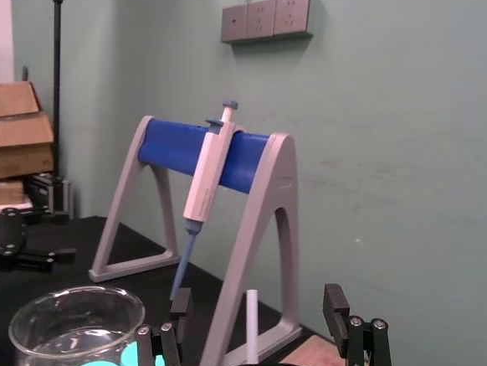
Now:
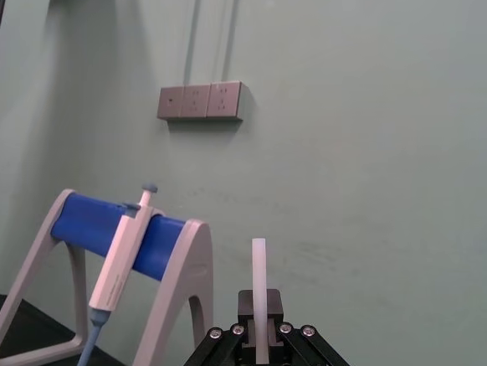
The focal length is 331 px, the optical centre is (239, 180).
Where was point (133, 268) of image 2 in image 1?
[220, 183]
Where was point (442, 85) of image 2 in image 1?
out of view
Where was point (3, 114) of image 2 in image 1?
[74, 55]
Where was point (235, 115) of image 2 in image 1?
[305, 29]
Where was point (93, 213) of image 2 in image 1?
[175, 136]
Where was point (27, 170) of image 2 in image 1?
[102, 108]
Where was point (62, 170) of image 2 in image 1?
[133, 105]
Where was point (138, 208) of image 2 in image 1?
[221, 124]
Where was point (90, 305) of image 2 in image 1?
[184, 217]
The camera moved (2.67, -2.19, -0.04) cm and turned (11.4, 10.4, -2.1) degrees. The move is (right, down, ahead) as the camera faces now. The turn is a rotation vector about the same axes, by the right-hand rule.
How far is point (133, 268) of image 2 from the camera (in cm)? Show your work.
Same point in image 1: (220, 183)
Lens distortion: small
Without the rotation = (220, 183) rotated by (-11.4, -10.4, 2.1) degrees = (156, 249)
Disparity in x = 156 - 133 = 23 px
Pixels from centre = 156 - 239 = -83 px
Depth = (focal length · move right - pixels from centre · move ahead) / disparity = (331 · 2.67 - (-83) · (-0.04)) / 23 = (883.77 - 3.32) / 23 = 880.45 / 23 = 38.3 cm
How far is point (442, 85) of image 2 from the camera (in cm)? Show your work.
Same point in image 1: out of view, so can't triangulate
Depth by eye ≈ 59.0 cm
